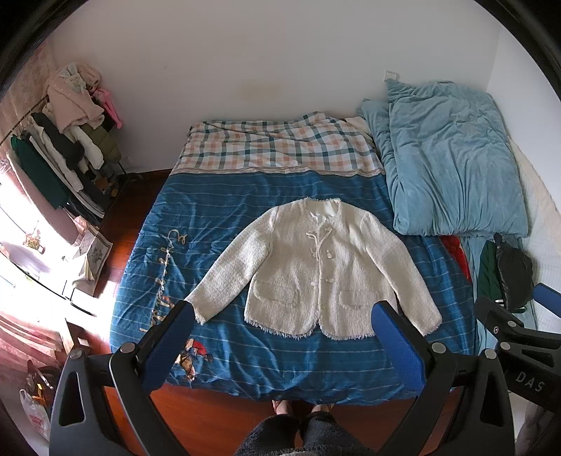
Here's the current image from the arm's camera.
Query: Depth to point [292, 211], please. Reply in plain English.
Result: The camera is 33.0 inches from point [292, 211].
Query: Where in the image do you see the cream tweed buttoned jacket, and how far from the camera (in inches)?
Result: [315, 266], 28.9 inches
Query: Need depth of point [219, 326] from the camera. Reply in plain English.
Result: The camera is 25.2 inches from point [219, 326].
